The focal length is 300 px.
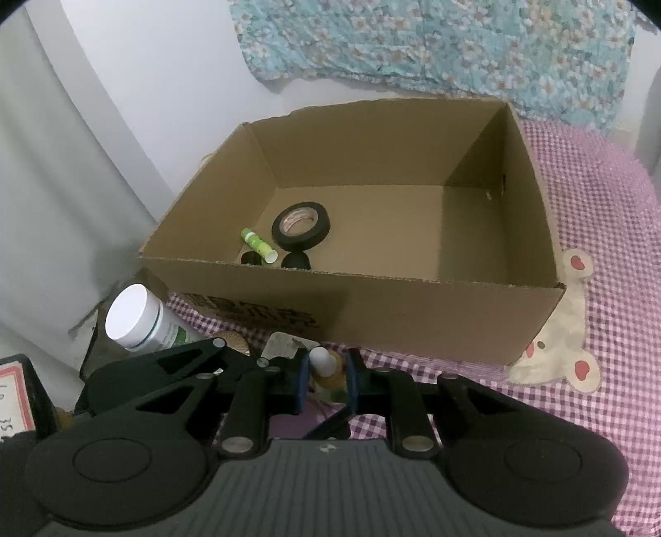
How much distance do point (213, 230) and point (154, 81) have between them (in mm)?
636

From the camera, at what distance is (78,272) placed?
2.878ft

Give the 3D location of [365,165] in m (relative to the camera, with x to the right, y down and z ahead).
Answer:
(0.045, -0.133, 0.337)

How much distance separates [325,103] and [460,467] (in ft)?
3.706

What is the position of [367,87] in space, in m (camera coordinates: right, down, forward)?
(0.131, -0.623, 0.846)

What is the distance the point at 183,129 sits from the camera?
0.735 meters

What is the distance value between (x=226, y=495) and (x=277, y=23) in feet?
3.629

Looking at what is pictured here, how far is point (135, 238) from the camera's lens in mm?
1056

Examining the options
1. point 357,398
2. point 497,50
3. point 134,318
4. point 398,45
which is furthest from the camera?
point 398,45

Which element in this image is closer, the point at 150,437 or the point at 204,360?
the point at 150,437

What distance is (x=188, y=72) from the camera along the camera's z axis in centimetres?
67.2

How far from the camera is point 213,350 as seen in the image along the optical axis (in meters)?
0.150

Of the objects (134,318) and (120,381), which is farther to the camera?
(134,318)

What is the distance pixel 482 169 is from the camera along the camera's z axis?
0.284 metres

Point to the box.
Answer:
(413, 318)

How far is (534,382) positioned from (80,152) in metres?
1.211

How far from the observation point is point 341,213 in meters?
0.350

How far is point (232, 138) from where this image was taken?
32.6 cm
